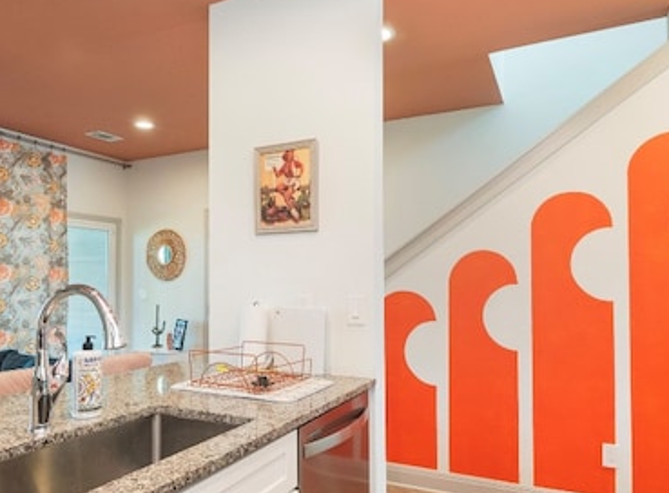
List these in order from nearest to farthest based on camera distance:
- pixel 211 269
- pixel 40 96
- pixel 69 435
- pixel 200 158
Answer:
pixel 69 435, pixel 211 269, pixel 40 96, pixel 200 158

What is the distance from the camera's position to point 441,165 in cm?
433

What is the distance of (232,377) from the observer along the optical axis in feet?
6.39

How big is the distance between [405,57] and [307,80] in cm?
110

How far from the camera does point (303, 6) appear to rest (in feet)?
7.75

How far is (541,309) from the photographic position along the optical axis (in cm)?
300

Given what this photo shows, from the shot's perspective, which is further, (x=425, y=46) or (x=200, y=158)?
(x=200, y=158)

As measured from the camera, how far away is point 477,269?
10.4 ft

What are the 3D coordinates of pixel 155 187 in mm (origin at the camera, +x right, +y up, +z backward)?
(-1989, 632, -5668)

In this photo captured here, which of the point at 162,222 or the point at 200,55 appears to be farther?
the point at 162,222

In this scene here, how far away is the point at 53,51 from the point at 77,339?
3303 mm

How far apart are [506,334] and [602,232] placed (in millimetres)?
762

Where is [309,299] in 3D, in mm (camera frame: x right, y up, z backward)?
(-116, -242, -2249)

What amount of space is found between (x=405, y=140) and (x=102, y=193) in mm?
3333

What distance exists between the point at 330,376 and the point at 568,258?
5.34 feet

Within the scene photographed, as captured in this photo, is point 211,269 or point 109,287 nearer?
point 211,269

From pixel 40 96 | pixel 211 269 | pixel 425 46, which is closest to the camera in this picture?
pixel 211 269

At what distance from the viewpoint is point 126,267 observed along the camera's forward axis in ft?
18.8

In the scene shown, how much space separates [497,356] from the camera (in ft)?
10.1

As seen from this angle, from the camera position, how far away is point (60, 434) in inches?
50.8

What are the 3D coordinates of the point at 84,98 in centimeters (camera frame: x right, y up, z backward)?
(-188, 109, -387)

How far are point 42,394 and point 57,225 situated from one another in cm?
417

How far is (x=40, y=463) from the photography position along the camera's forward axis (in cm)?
126
